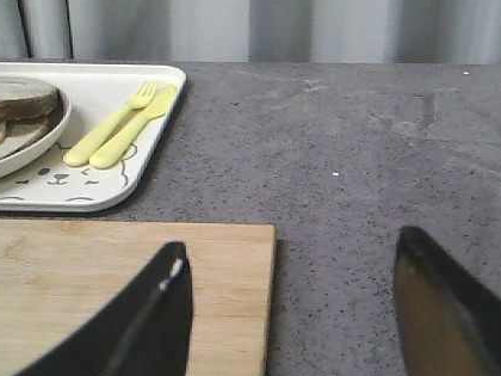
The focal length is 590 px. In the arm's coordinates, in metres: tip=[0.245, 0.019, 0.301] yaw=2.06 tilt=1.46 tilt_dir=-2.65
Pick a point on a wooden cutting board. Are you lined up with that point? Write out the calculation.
Wooden cutting board: at (63, 304)
Where the gripper would land, going straight down: below the image
Error right in the image ~ -0.141 m
Error up in the image ~ 0.170 m
Image right, in the arm's axes = (cos(yaw), sin(yaw)) = (cos(2.06), sin(2.06)) = (-0.470, 0.883)
Image up, in the arm's axes = (-sin(yaw), cos(yaw)) = (-0.883, -0.470)
Move = error right * image right + error up * image up = -0.141 * (-0.470, 0.883) + 0.170 * (-0.883, -0.470) = (-0.084, -0.204) m
New position = tip + move = (0.245, 0.019) + (-0.084, -0.204) = (0.161, -0.185) m
Length of the move = sqrt((-0.084)**2 + (-0.204)**2) = 0.221 m
Lined up (within 0.02 m)? 0.221 >= 0.02, so no
